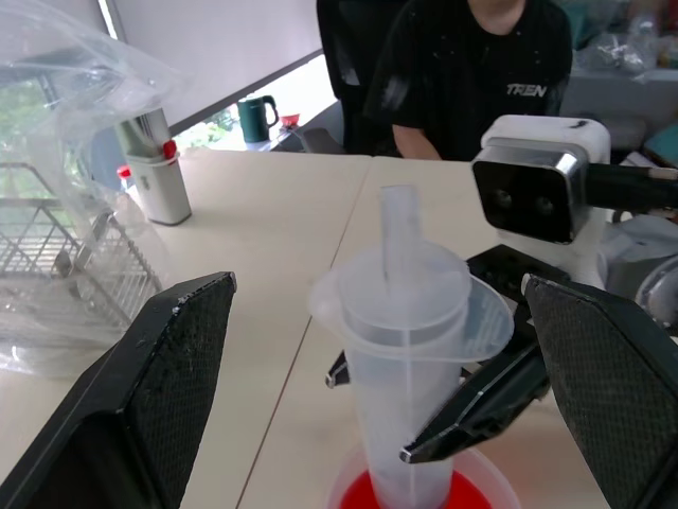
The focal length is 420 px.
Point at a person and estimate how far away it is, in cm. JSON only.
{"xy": [477, 74], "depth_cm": 86.9}
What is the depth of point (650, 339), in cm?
6.5
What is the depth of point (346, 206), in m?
0.616
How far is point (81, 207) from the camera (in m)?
0.324
